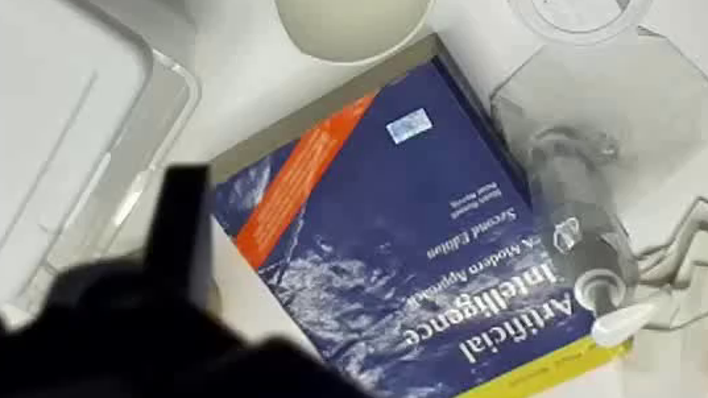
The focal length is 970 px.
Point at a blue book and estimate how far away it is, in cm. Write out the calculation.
Location: (376, 216)
Endpoints: (298, 325), (527, 193)
Size in the image = √((527 − 298)² + (325 − 193)²) = 264 px
Physical size ≈ 17.2 cm
Depth = focal length × physical size ÷ size in the image = 970 × 17.2 ÷ 264 = 63.2 cm
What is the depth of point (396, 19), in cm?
51.6
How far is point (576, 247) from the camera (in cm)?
51.4
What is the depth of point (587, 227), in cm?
52.5
